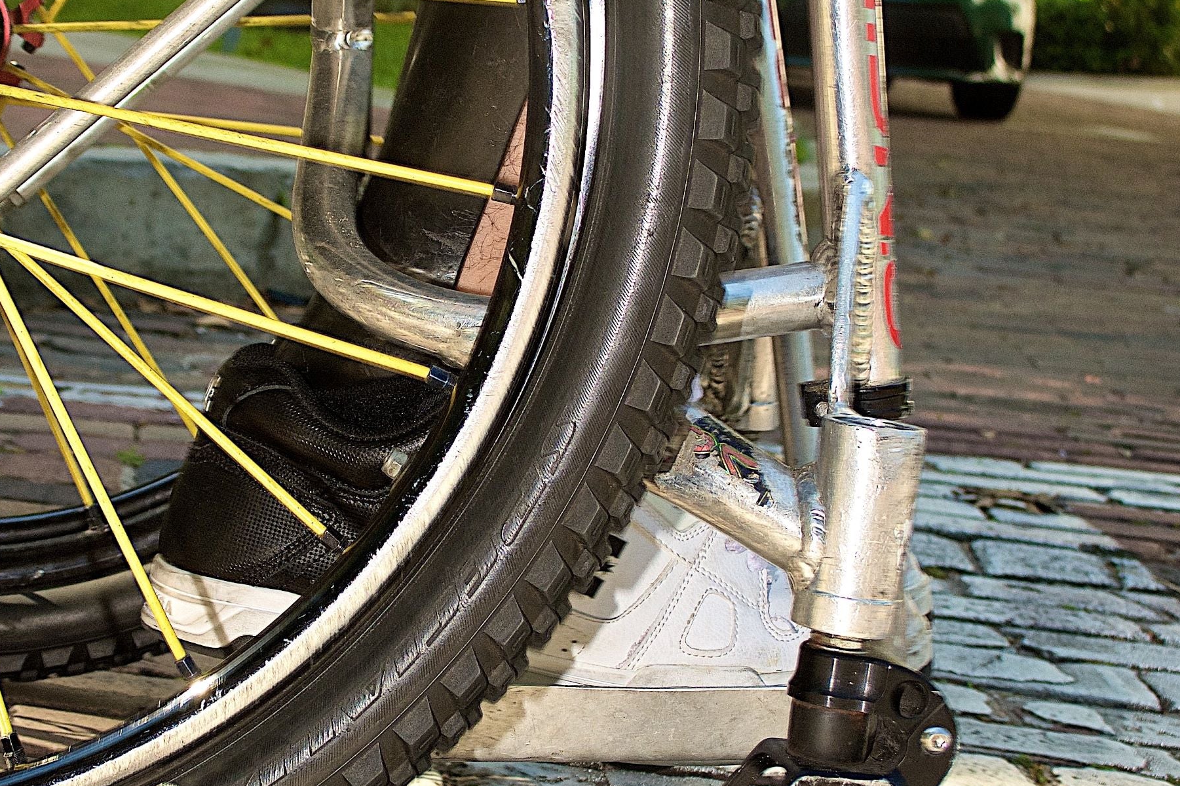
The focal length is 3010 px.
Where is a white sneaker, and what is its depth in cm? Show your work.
Location: (683, 612)
Endpoints: (574, 604), (801, 627)
Size in the image = √((801 - 574)² + (627 - 604)²) = 228 px
Actual size ≈ 9.3 cm
Distance = focal length · actual size / size in the image = 3010 · 9.3 / 228 = 122.8 cm
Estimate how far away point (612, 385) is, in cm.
90.7
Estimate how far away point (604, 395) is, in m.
0.907
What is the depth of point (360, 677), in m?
0.922
